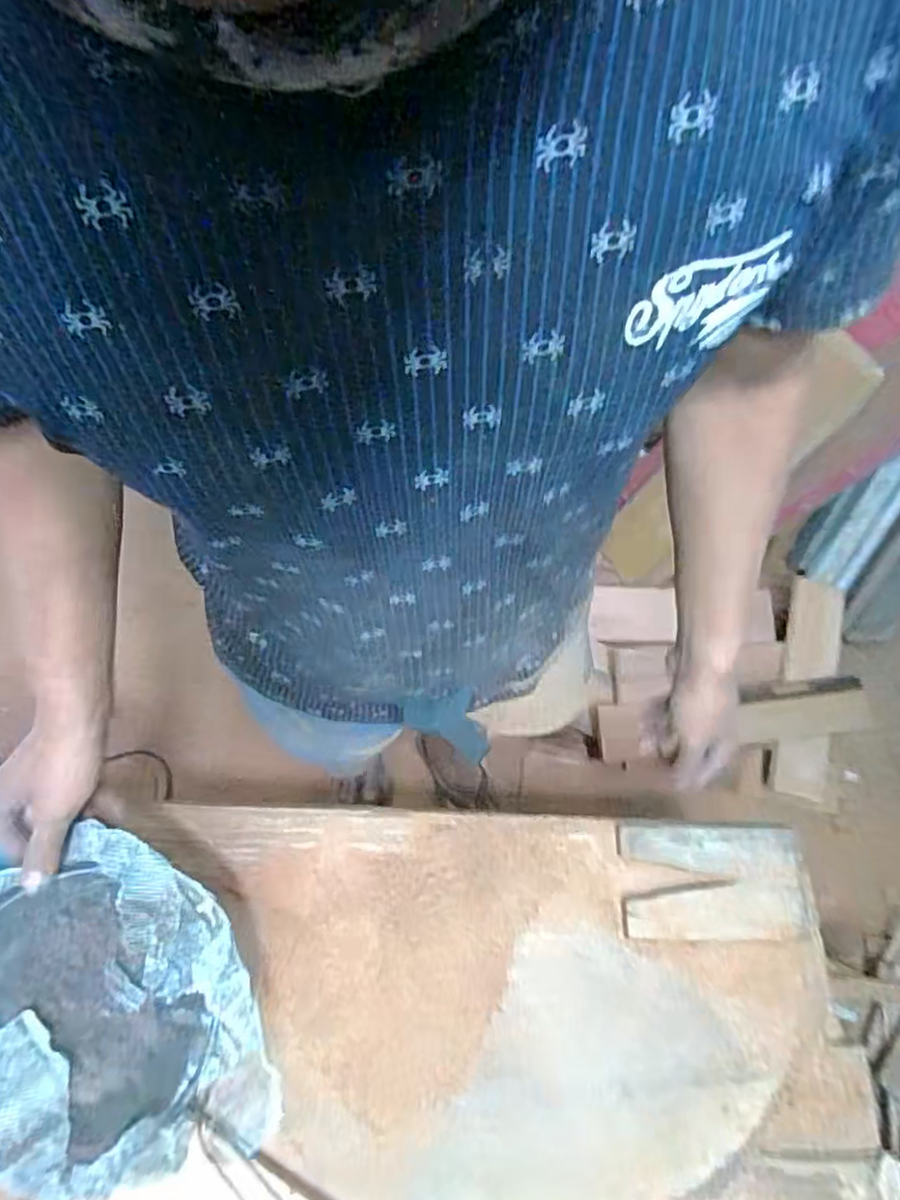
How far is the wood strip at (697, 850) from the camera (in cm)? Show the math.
Opposite edges: (617, 848), (800, 855)
Actual span: about 20.6 cm
Span in pixels = sqrt((800 - 617)^2 + (855 - 848)^2) = 183 px
Focal length: about 670 px
Distance from the camera = focal length * actual span / span in pixels = 670 * 20.6 / 183 = 75.4 cm
